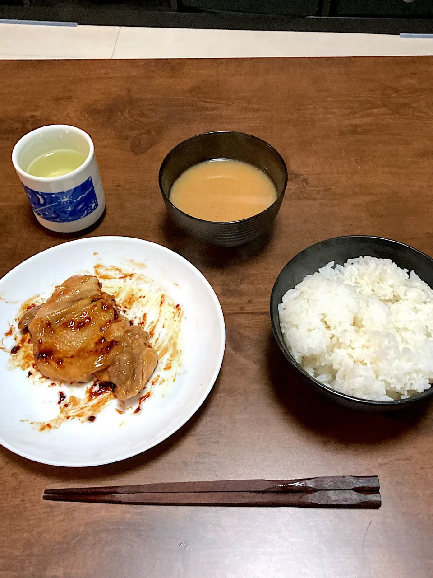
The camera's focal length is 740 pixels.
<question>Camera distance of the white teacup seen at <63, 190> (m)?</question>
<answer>About 0.596 m</answer>
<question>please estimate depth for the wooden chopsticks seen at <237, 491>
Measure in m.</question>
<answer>About 0.510 m</answer>
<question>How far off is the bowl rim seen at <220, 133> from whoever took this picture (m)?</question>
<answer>About 0.630 m</answer>
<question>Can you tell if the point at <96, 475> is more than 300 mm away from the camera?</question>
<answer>Yes</answer>
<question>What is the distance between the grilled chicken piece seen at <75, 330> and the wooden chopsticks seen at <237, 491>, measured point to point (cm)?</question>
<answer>About 16.8 cm</answer>
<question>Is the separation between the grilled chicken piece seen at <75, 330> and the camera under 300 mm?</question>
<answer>No</answer>
